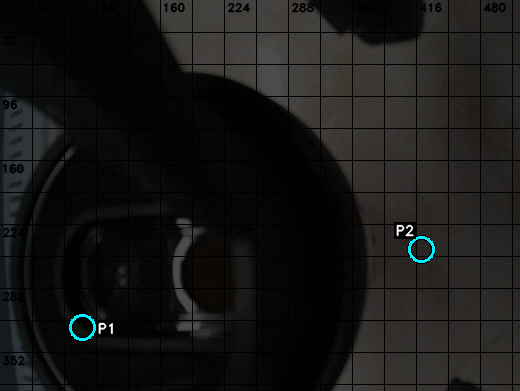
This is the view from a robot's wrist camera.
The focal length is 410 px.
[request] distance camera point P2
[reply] approx. 16.7 centimetres
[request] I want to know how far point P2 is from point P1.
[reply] approx. 13.8 centimetres
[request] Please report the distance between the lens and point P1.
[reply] approx. 7.8 centimetres
